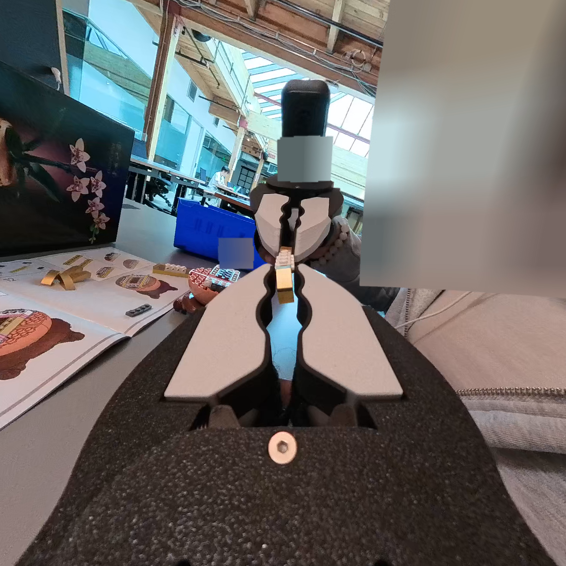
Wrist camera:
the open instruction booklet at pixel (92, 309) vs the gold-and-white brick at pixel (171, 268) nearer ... The open instruction booklet
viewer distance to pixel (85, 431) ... 0.140 metres
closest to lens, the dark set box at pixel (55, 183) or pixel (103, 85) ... The dark set box at pixel (55, 183)
